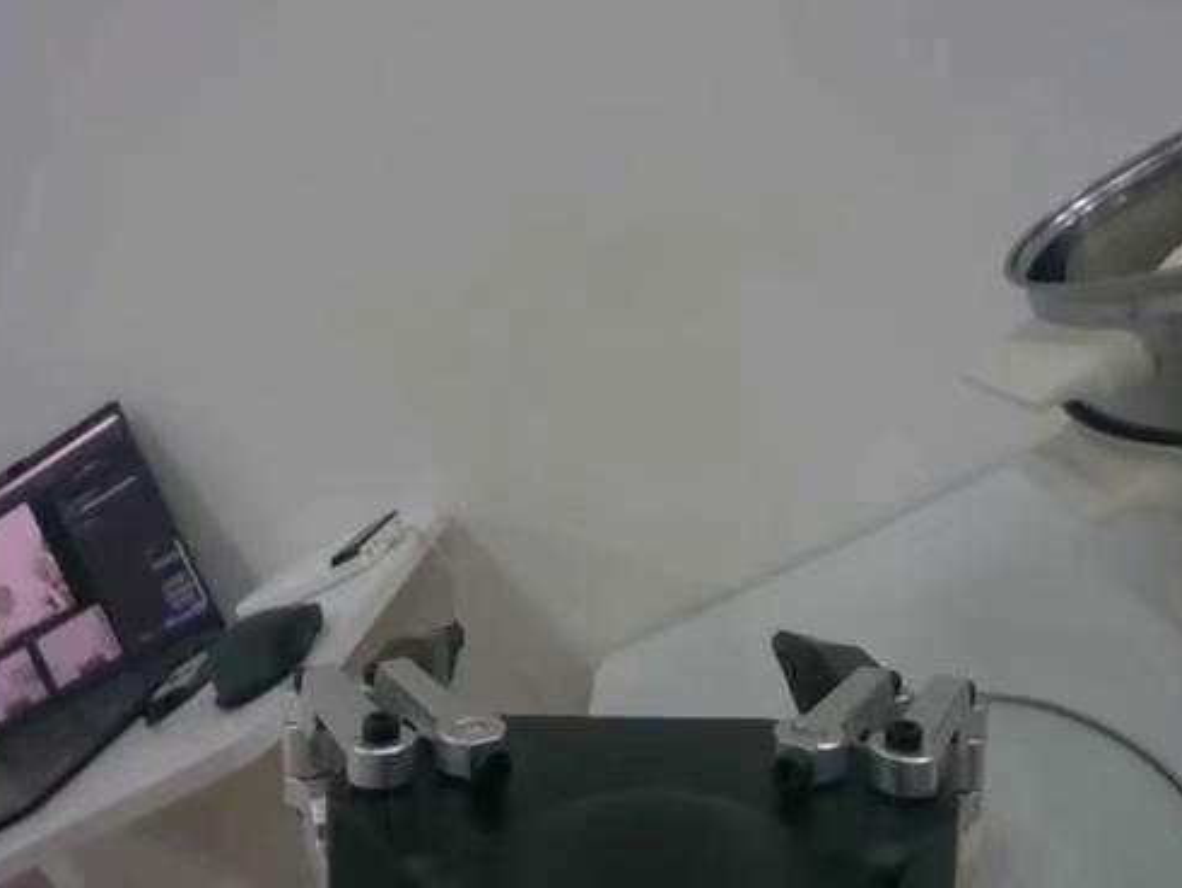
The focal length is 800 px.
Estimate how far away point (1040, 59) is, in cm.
59.0
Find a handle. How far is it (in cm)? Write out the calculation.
Location: (1055, 365)
Edges: (982, 365), (1151, 365)
Size in the image = 1151 - 982 = 169 px
True size ≈ 7.0 cm
Depth = focal length * true size / size in the image = 800 * 7.0 / 169 = 33.1 cm
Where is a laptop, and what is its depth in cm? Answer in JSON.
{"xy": [47, 577], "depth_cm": 81.2}
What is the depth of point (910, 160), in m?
0.62
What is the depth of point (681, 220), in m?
0.66
